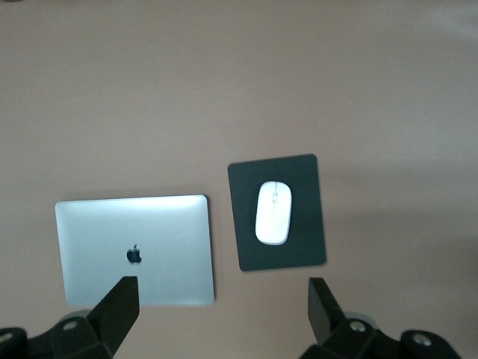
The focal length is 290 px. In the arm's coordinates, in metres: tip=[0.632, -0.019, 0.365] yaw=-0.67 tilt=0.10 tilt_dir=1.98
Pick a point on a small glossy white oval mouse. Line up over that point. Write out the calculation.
Small glossy white oval mouse: pixel (274, 200)
Where the gripper would land: (253, 207)
Error right in the image ≈ 0.039 m
Error up in the image ≈ 0.015 m
Image right, in the arm's axes = (cos(yaw), sin(yaw)) = (cos(-0.67), sin(-0.67)) = (0.784, -0.621)
Image up, in the arm's axes = (-sin(yaw), cos(yaw)) = (0.621, 0.784)
Move = error right × image right + error up × image up = 0.039 × (0.784, -0.621) + 0.015 × (0.621, 0.784) = (0.040, -0.012) m
New position = tip + move = (0.632, -0.019) + (0.040, -0.012) = (0.672, -0.031) m
Length of the move = √(0.040² + (-0.012)²) = 0.042 m
Lined up already (within 0.02 m)? 0.042 ≥ 0.02, so no
